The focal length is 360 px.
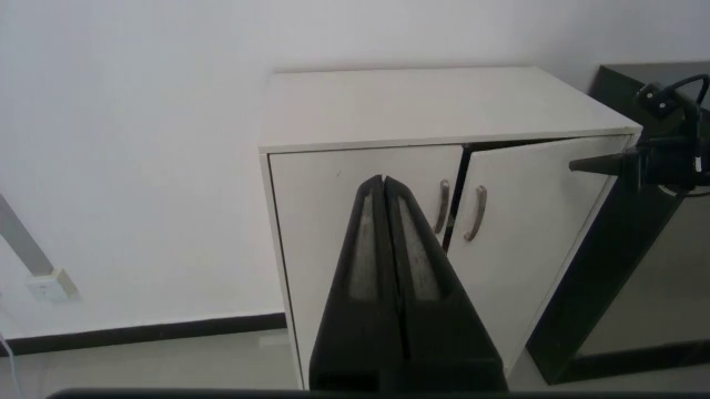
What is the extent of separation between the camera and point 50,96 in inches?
23.63

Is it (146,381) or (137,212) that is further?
(146,381)

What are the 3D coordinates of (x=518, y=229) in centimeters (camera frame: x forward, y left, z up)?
(54.9, -24.7, -4.0)

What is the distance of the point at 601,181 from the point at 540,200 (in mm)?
91

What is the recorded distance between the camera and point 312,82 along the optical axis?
1.873ft

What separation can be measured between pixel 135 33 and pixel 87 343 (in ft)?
2.739

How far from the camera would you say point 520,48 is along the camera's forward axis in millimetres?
661

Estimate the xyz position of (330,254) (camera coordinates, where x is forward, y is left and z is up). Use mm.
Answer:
(507, 33, -70)

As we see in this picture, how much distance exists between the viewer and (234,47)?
594 mm

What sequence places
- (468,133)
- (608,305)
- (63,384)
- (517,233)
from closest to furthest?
1. (468,133)
2. (517,233)
3. (608,305)
4. (63,384)

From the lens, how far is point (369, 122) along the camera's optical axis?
44.6 centimetres

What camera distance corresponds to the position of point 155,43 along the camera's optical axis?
1.887ft

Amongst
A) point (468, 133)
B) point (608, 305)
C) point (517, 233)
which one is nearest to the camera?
point (468, 133)

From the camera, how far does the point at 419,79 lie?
59.5cm

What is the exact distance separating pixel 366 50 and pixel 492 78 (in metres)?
0.217

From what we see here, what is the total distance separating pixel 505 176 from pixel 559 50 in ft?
1.191

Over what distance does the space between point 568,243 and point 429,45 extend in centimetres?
40.5

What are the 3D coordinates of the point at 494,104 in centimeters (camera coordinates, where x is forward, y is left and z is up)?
(51.0, -19.6, 13.8)

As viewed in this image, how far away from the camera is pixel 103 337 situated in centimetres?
95.8

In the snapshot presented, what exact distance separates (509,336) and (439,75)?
53.7 centimetres

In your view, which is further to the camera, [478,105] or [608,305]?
[608,305]

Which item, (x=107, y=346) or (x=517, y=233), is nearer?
(x=517, y=233)

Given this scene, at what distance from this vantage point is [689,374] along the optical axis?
1003mm
